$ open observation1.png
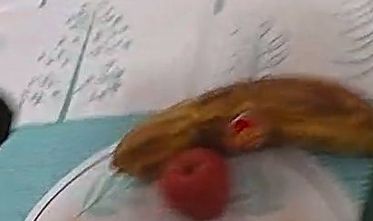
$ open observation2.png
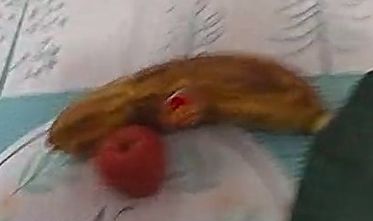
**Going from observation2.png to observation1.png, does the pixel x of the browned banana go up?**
Yes.

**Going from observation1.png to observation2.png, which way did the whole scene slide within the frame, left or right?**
Left.

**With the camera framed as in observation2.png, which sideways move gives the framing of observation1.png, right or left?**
Left.

